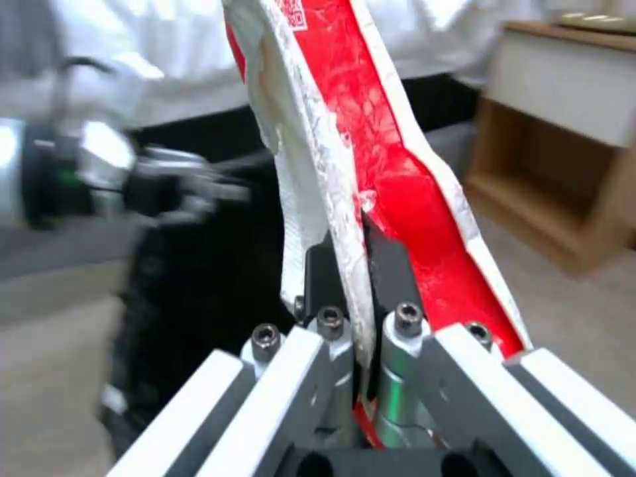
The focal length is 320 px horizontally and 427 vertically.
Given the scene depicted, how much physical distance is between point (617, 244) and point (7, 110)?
4.744 feet

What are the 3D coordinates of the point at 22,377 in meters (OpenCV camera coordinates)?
(-0.527, 0.185, 0.568)

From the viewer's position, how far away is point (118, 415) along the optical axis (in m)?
0.267

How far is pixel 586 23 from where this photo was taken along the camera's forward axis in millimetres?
795

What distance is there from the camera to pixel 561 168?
1084 mm

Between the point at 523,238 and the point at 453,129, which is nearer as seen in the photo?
the point at 523,238

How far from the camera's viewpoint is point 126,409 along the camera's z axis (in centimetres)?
26.8

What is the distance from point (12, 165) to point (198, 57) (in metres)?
0.432

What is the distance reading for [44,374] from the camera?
0.575 meters

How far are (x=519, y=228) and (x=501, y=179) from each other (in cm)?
20.3

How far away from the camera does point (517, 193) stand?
1.053 metres

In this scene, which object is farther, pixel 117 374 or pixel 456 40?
pixel 456 40

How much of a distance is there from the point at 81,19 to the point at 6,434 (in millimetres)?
513

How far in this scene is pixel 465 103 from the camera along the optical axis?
1.152m

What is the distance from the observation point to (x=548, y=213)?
97.5 centimetres

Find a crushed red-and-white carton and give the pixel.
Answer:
[371,165]

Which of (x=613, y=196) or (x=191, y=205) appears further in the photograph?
(x=613, y=196)

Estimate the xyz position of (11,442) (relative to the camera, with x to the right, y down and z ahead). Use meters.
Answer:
(-0.475, 0.236, 0.497)
